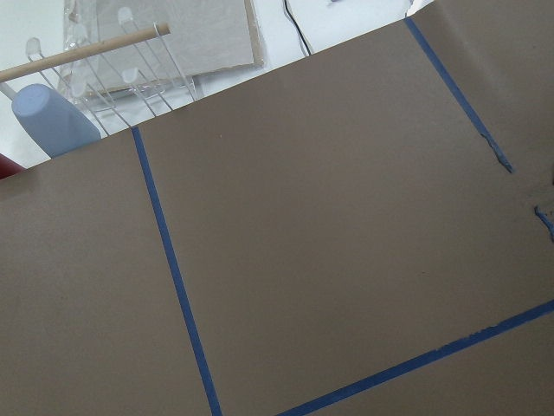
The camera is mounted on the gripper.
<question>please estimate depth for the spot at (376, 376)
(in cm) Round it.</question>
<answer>41</answer>
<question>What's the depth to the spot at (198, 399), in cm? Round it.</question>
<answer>42</answer>
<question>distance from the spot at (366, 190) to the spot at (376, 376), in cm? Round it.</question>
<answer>20</answer>
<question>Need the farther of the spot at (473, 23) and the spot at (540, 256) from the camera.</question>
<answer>spot at (473, 23)</answer>
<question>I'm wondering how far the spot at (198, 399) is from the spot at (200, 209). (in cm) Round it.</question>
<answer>21</answer>
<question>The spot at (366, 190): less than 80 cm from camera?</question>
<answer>Yes</answer>
